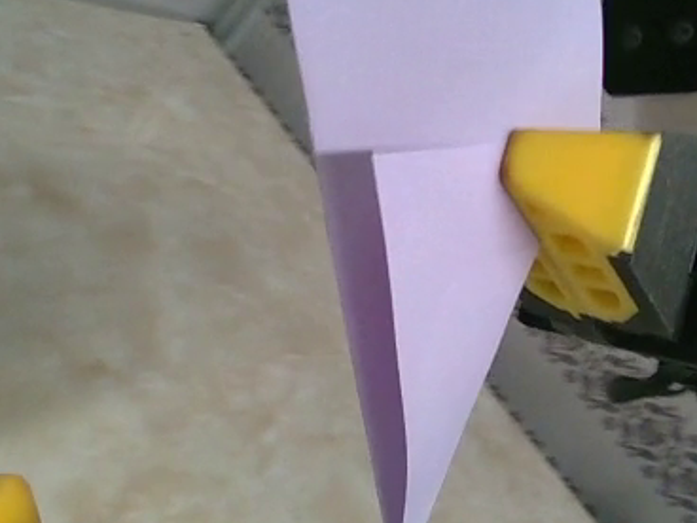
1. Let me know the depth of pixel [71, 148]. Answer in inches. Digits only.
20.9
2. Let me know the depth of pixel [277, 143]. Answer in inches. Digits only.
29.9
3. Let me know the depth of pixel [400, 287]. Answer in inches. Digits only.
6.2
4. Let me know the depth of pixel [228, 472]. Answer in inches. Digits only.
17.0
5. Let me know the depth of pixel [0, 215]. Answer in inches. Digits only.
17.5
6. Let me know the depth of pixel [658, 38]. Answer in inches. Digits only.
9.6
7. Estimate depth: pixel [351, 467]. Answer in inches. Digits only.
20.0
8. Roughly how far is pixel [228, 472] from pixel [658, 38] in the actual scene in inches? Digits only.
12.7
